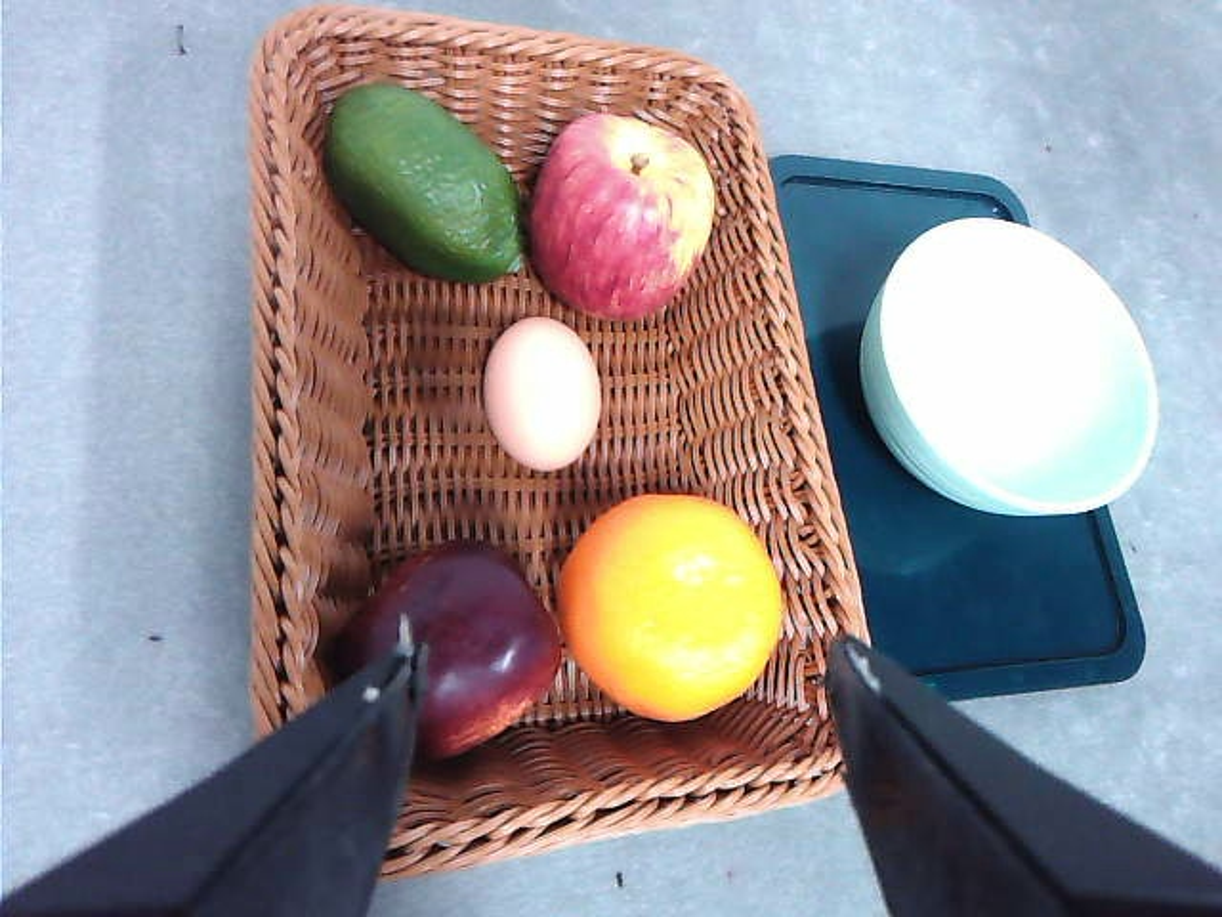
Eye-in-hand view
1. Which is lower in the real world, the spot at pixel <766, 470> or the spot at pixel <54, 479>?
The spot at pixel <54, 479>.
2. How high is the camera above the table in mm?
334 mm.
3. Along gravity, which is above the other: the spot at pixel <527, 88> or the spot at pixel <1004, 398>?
The spot at pixel <527, 88>.
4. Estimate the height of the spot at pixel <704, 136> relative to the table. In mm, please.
48 mm.
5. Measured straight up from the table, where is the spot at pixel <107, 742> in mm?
0 mm.
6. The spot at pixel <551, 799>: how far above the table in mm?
65 mm.
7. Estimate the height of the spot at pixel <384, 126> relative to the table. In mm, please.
66 mm.
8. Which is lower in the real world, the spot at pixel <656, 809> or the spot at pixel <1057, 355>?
The spot at pixel <1057, 355>.
